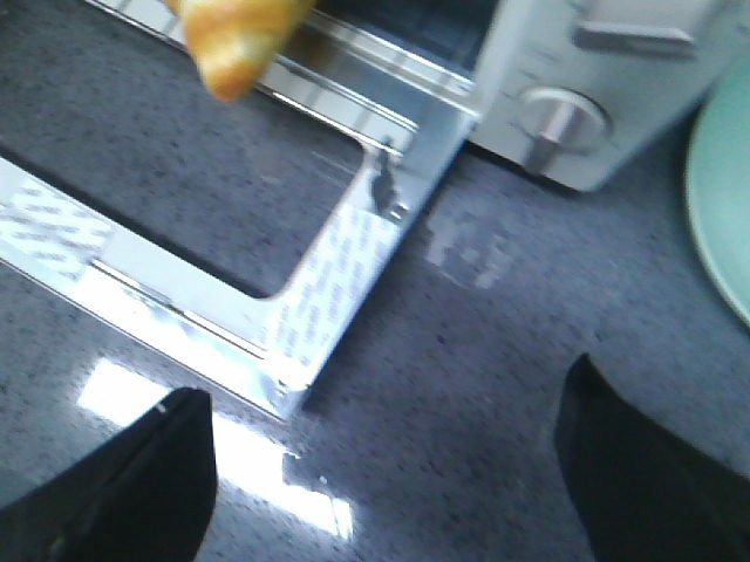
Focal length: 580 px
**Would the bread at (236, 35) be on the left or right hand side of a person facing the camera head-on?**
right

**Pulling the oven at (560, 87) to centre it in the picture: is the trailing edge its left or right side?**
right

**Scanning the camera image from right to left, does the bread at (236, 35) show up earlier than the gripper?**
no

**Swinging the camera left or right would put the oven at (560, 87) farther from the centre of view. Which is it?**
left

